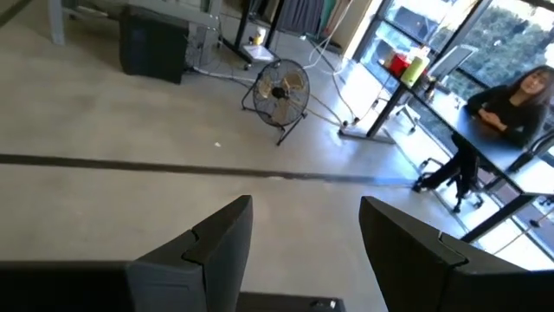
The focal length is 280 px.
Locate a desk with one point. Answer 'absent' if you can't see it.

<480, 137>

